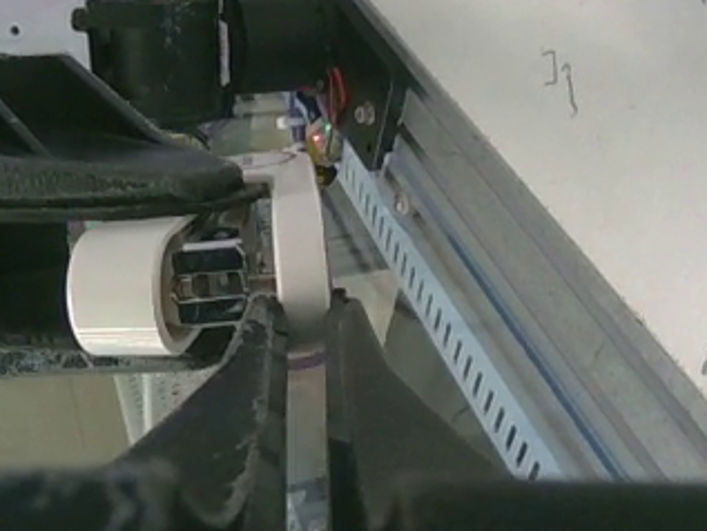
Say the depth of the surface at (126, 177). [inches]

That's 5.6 inches.

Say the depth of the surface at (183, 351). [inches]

That's 5.8 inches.

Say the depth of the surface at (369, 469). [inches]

That's 3.0 inches.

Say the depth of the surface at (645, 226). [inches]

That's 12.2 inches.

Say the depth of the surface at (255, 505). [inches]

That's 1.7 inches.

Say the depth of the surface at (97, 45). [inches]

That's 18.3 inches.

